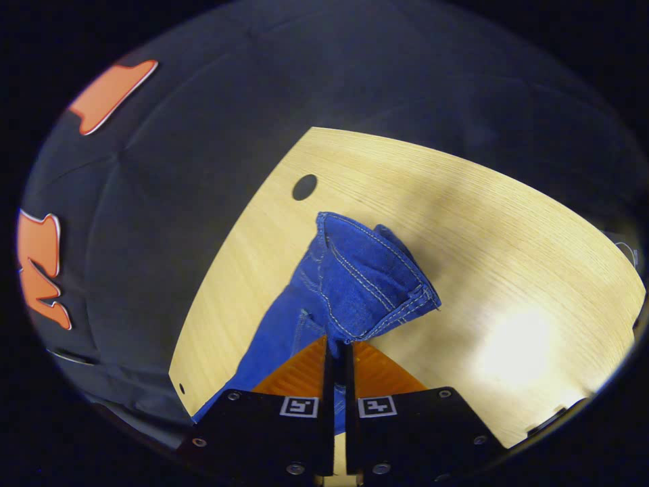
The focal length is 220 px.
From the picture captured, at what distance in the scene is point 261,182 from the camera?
44.3cm

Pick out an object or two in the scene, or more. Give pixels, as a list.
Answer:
- waistband (367, 277)

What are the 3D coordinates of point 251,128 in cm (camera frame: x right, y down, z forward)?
(-14.1, -24.5, 33.7)

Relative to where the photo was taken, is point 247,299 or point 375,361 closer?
point 375,361

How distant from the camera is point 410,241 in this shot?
210 mm

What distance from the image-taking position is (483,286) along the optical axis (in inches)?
5.90

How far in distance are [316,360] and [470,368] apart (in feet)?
0.465

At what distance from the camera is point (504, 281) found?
0.453 ft

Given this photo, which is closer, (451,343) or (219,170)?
(451,343)

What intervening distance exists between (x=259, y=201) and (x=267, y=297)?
0.750 ft

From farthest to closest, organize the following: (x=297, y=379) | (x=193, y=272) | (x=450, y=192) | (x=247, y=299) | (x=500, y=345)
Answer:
(x=193, y=272) → (x=247, y=299) → (x=450, y=192) → (x=500, y=345) → (x=297, y=379)

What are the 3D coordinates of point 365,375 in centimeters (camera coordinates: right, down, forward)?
(2.0, 7.4, 8.7)

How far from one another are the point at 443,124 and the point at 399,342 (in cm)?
56.6

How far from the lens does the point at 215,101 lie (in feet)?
0.819

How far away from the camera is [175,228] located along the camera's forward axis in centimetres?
34.9

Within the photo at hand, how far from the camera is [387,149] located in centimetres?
27.7

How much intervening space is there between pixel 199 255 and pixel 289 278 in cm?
27.5

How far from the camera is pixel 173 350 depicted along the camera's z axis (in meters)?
0.511
